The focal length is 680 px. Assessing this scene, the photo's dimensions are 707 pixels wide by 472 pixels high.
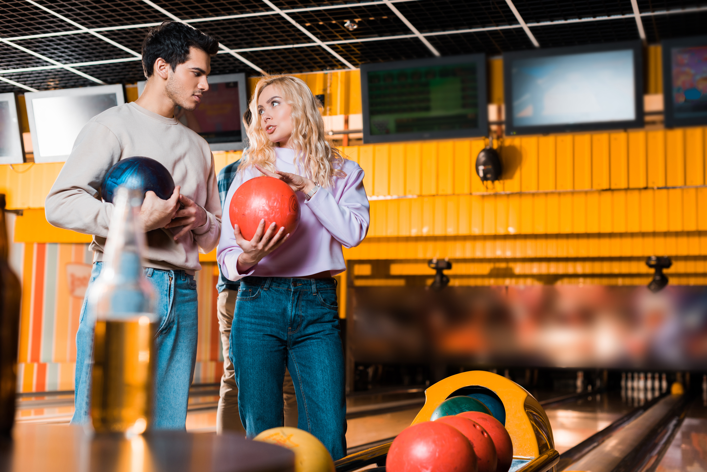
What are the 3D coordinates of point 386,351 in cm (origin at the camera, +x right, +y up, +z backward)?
(54, -187, -1097)

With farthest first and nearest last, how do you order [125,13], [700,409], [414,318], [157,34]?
[414,318]
[700,409]
[125,13]
[157,34]

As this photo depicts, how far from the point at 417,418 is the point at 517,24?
10.1 feet

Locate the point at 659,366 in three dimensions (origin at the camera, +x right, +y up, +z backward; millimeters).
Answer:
(4329, -1843, -9617)

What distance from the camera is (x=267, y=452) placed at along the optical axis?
600 millimetres

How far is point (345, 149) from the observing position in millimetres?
5645

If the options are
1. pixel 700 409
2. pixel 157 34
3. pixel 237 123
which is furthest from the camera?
pixel 700 409

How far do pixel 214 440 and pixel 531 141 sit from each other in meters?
4.99

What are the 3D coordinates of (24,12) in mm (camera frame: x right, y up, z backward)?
(-2101, 1429, -4352)

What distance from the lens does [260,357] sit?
5.58 ft

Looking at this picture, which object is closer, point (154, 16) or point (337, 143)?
point (154, 16)

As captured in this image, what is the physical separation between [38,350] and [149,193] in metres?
7.44

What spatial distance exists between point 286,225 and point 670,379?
1122 cm

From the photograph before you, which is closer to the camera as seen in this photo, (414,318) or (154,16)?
(154,16)

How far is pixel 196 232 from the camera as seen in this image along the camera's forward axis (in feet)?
5.84

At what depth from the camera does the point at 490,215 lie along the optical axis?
6.18 metres

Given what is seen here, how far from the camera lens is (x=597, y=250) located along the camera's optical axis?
7594 millimetres

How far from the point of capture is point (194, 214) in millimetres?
1660

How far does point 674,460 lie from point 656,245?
137 inches

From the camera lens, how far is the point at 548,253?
25.9 feet

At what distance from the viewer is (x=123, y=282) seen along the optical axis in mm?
667

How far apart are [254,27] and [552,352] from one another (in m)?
7.41

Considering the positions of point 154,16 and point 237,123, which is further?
point 237,123
